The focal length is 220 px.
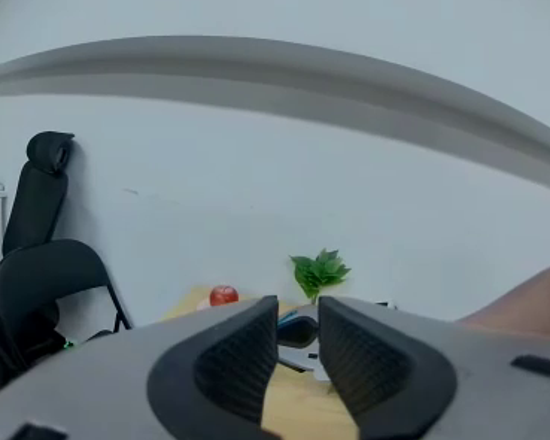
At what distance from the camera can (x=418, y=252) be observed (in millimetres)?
656

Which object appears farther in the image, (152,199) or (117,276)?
(117,276)

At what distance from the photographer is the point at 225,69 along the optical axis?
645 mm

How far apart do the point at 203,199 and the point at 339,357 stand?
692mm

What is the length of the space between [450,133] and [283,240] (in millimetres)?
662

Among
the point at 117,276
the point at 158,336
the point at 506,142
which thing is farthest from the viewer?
the point at 117,276

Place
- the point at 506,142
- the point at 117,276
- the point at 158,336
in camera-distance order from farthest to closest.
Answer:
the point at 117,276 → the point at 506,142 → the point at 158,336

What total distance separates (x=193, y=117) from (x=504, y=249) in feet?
4.041

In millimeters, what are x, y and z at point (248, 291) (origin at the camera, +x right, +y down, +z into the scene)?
(-91, 241, 755)

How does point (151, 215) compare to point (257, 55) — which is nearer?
point (257, 55)

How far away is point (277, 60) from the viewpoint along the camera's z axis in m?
0.573

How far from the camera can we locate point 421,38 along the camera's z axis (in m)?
0.414

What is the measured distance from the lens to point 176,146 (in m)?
0.709

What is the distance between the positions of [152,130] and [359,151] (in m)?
0.710

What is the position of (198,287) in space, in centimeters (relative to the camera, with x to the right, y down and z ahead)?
(-25.7, 22.9, 75.0)

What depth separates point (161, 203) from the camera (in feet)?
2.454

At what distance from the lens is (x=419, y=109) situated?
58.0 centimetres

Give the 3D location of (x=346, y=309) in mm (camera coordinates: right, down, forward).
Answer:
(32, 42, 98)

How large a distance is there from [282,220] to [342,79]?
0.486m

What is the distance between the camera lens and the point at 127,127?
725mm

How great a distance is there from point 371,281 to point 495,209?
52.8cm

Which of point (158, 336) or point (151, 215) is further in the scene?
point (151, 215)

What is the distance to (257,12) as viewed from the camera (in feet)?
1.503
